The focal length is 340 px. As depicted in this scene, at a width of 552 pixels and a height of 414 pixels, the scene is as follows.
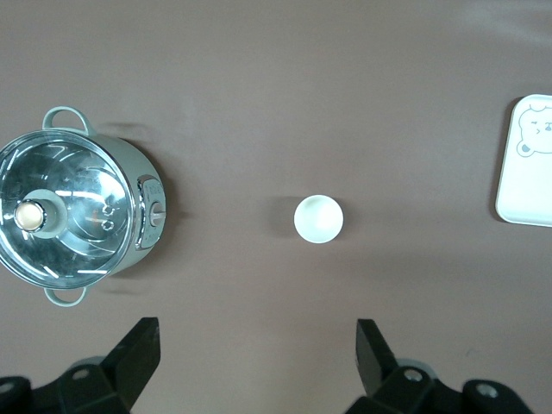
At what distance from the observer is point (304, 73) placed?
585 mm

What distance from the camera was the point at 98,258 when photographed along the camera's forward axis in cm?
53.8

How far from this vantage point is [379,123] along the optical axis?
58.8 centimetres

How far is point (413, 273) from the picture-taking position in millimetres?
616

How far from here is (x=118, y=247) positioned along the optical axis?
517mm

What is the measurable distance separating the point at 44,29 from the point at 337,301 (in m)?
0.731

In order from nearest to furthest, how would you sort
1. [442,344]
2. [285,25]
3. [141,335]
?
[141,335] < [285,25] < [442,344]

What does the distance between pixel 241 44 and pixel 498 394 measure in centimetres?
61.3

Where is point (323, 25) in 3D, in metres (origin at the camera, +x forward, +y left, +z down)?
(0.574, -0.078, -0.320)

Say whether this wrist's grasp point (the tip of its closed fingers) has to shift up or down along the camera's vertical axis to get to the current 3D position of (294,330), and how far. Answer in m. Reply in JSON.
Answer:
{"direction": "down", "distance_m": 0.168}

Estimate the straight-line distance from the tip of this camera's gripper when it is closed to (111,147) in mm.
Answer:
455

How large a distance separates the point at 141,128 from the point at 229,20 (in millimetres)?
249

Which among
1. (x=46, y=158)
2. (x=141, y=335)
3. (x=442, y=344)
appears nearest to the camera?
(x=141, y=335)

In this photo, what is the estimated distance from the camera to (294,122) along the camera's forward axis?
59.5cm

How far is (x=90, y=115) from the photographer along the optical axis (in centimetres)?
61.4

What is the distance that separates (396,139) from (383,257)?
0.215 metres

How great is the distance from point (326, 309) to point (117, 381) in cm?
55.1

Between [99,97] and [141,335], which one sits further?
[99,97]

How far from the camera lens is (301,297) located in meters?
0.632

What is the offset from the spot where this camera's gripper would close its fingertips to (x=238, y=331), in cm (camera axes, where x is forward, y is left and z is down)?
(48.3, 6.8, 17.2)

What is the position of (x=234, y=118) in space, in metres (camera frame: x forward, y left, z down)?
(0.600, 0.080, -0.165)

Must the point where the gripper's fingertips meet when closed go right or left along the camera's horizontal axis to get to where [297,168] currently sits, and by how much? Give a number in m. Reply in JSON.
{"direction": "right", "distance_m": 0.044}

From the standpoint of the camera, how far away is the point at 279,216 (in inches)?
24.28

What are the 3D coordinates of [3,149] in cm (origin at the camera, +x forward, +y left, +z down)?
(48.7, 40.4, -9.0)

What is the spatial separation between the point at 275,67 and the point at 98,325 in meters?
0.601

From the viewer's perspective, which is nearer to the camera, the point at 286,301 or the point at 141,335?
the point at 141,335
